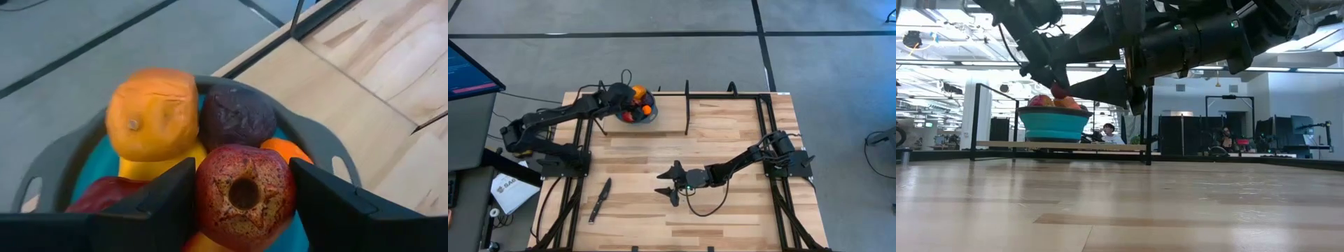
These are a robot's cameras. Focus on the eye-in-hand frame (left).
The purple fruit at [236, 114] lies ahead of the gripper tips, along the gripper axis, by 51 mm.
